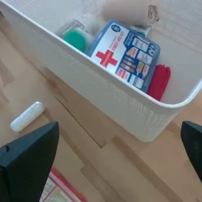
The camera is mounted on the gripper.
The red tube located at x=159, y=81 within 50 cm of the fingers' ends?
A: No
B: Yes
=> B
